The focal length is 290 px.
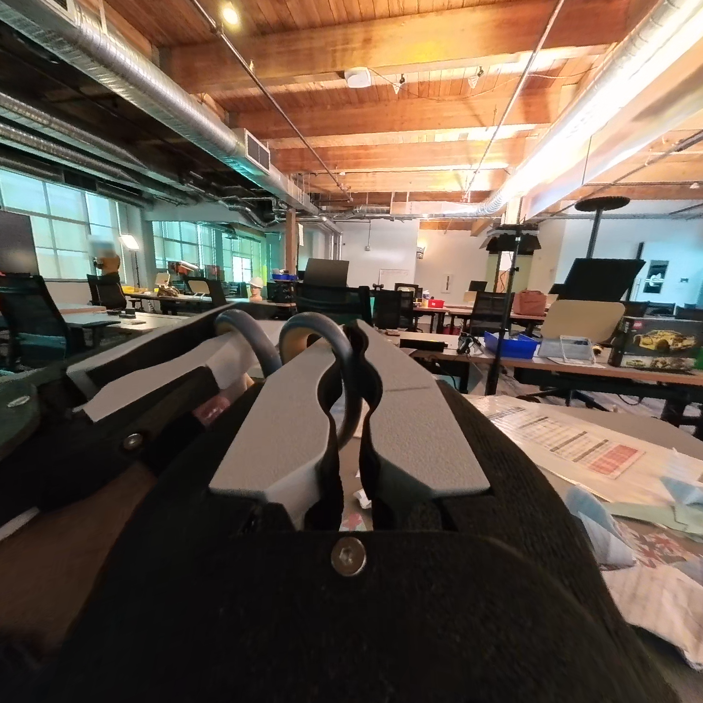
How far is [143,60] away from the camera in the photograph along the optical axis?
2.496 m

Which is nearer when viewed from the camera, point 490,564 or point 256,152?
point 490,564

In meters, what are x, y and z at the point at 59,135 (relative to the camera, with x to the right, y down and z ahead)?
(-3.993, -2.961, 4.039)

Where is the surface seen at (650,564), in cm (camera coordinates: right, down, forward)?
(24.1, 17.1, 23.7)

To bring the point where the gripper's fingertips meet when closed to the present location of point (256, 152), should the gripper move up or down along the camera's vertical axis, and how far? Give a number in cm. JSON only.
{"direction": "up", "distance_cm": 274.4}

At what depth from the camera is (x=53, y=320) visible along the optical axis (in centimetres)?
187.0

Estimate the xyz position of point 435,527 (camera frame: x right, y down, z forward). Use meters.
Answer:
(0.016, 0.034, 0.057)

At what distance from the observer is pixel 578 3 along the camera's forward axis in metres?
2.429

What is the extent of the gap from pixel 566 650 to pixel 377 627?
1.01 inches

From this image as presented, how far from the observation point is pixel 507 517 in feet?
0.195

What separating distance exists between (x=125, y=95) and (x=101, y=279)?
293.3cm

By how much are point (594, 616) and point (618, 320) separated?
2040 mm

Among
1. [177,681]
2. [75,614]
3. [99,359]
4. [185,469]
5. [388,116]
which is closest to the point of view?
[177,681]

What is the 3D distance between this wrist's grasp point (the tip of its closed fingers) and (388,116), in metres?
4.982

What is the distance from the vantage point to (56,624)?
9.4 cm

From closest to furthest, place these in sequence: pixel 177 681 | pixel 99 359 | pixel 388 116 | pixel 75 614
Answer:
pixel 177 681
pixel 75 614
pixel 99 359
pixel 388 116

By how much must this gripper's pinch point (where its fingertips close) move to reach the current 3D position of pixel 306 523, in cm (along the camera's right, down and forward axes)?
(-3.3, 14.0, 6.4)

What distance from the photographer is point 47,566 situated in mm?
93

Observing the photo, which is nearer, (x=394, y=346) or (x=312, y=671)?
(x=312, y=671)

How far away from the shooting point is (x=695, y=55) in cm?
239.6

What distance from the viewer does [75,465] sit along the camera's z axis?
3.48 inches

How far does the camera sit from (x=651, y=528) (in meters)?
0.275

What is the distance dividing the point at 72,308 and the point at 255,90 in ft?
11.354

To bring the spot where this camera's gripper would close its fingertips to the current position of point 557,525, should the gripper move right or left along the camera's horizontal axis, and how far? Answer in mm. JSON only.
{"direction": "right", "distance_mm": 41}

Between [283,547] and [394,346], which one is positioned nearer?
[283,547]

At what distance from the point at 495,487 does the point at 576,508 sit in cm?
30.9

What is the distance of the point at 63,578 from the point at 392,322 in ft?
9.531
